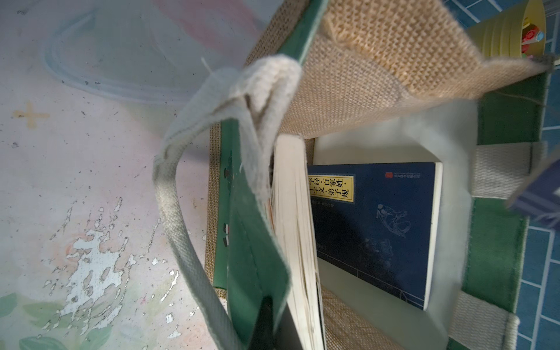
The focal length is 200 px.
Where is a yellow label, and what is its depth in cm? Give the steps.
Position in the image: (327, 186)
Opposite edges: (330, 198), (331, 175)
Apparent size = sqrt((331 - 330)^2 + (198 - 175)^2) = 23 px
Real size: about 2.4 cm
Distance = focal length * real size / apparent size = 200 * 2.4 / 23 = 20.9 cm
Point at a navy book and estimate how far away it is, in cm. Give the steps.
Position in the image: (374, 203)
Opposite edges: (375, 164), (378, 287)
Apparent size = sqrt((378 - 375)^2 + (287 - 164)^2) = 123 px
Real size: about 11.3 cm
Distance = focal length * real size / apparent size = 200 * 11.3 / 123 = 18.4 cm
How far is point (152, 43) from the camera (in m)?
0.225
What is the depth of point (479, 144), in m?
0.130
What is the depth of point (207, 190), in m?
0.263
